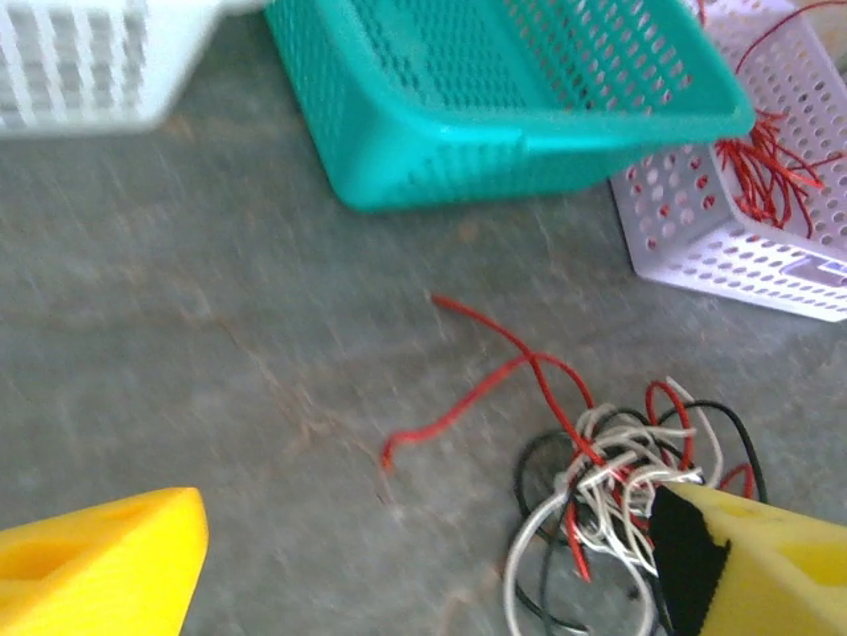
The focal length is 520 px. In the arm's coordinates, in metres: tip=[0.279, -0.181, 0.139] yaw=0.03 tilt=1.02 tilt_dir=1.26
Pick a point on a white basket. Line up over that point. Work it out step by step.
White basket: pixel (692, 239)
Spot straight below the gripper: (269, 554)
Gap right in the picture ≈ 0.220 m
Gap up in the picture ≈ 0.175 m
Picture right, in the arm's axes = (cos(yaw), sin(yaw)) = (cos(0.03), sin(0.03)) = (1.000, 0.030)
Picture up, in the arm's axes = (-sin(yaw), cos(yaw)) = (-0.030, 1.000)
Move = gap right · picture right + gap up · picture up = 0.220 · (1.000, 0.030) + 0.175 · (-0.030, 1.000) = (0.215, 0.182) m
New position = tip + move = (0.279, -0.181) + (0.215, 0.182) = (0.494, 0.001) m
Length of the move = √(0.215² + 0.182²) = 0.282 m
Lined up already (within 0.02 m)? 0.282 ≥ 0.02, so no
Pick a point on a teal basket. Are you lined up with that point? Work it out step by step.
Teal basket: pixel (507, 92)
Spot straight below the gripper: (269, 554)
Gap right in the picture ≈ 0.132 m
Gap up in the picture ≈ 0.312 m
Picture right, in the arm's axes = (cos(yaw), sin(yaw)) = (cos(0.03), sin(0.03)) = (1.000, 0.030)
Picture up, in the arm's axes = (-sin(yaw), cos(yaw)) = (-0.030, 1.000)
Move = gap right · picture right + gap up · picture up = 0.132 · (1.000, 0.030) + 0.312 · (-0.030, 1.000) = (0.123, 0.316) m
New position = tip + move = (0.279, -0.181) + (0.123, 0.316) = (0.402, 0.135) m
Length of the move = √(0.123² + 0.316²) = 0.339 m
Lined up (within 0.02 m)? 0.339 ≥ 0.02, so no
